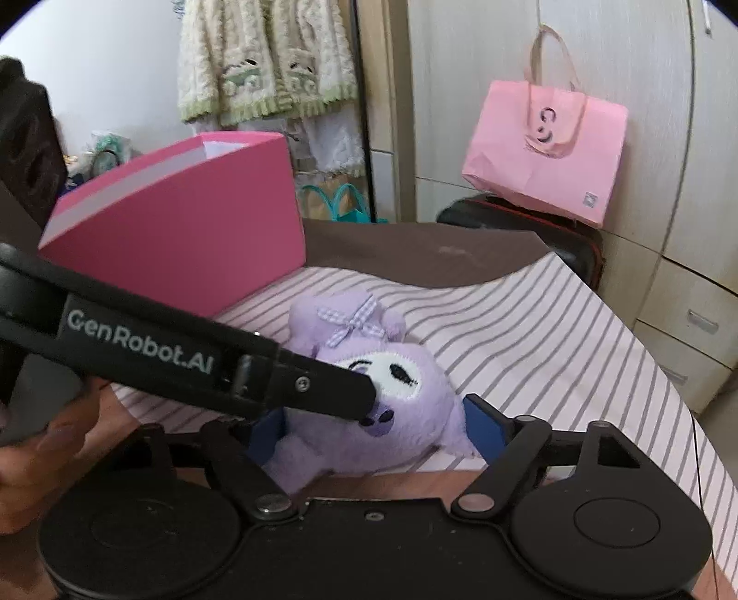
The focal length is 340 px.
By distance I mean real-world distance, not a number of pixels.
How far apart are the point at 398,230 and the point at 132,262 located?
26.3cm

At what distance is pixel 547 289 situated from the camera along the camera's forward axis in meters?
0.258

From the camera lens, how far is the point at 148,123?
3.453ft

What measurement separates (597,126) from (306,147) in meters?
1.120

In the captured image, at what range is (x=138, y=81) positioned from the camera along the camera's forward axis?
0.906 metres

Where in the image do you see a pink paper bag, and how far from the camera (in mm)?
(549, 148), 535 mm

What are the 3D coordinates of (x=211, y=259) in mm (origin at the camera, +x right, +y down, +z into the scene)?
(-111, -46, 216)

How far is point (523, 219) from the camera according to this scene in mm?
627

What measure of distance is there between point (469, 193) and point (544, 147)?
316 mm

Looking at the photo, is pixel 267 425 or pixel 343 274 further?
pixel 343 274

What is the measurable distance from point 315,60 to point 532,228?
835mm

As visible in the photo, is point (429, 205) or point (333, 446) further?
point (429, 205)

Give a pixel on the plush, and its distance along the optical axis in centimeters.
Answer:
(406, 416), 13.8 centimeters

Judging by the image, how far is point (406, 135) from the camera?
1.045 meters

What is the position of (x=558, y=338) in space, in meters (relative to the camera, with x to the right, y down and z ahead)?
(0.128, 0.009, 0.214)

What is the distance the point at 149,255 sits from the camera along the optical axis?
0.180m

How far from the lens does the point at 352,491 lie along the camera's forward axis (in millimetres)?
138

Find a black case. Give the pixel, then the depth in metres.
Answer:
(572, 249), 0.554 metres

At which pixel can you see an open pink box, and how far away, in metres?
(185, 231), 0.192 metres

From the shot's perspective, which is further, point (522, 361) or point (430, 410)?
point (522, 361)

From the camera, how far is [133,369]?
6.0 centimetres
